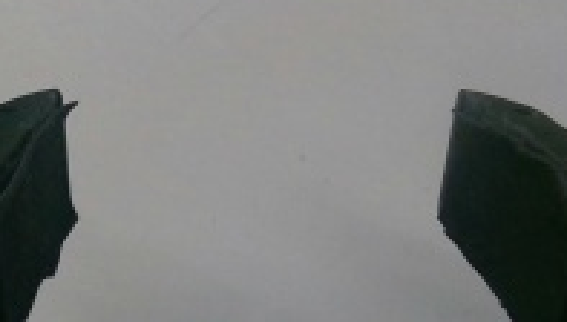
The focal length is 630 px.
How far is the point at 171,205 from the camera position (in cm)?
18.3

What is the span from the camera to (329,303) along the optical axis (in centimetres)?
15.7

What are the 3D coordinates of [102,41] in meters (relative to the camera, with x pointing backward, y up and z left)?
(-0.251, 0.050, 0.075)

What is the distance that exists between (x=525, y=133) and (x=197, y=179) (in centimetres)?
11.8

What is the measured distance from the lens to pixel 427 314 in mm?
155

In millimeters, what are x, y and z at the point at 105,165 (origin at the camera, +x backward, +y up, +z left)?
(-197, -1, 58)

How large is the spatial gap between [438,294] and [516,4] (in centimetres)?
13.9

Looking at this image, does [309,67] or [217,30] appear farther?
[217,30]

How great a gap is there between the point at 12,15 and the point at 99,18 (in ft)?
0.146

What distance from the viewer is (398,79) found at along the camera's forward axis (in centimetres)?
22.0

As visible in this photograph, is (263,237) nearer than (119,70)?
Yes

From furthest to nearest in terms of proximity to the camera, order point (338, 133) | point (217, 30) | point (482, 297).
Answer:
point (217, 30) → point (338, 133) → point (482, 297)

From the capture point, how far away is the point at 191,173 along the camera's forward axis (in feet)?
0.630

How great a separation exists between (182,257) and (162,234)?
10 mm

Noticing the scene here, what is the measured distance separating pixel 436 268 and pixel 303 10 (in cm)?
13.3

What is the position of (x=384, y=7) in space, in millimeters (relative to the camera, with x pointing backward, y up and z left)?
(-255, 62, -40)

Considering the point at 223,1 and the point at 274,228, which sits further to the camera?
the point at 223,1

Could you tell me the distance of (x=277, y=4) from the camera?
0.262m

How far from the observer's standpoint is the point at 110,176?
0.192 metres

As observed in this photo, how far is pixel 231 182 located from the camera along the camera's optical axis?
189 mm

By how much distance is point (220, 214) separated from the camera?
17.9 cm

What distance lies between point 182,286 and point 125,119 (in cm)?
7.5

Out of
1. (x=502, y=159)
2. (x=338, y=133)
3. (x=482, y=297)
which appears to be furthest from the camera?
(x=338, y=133)
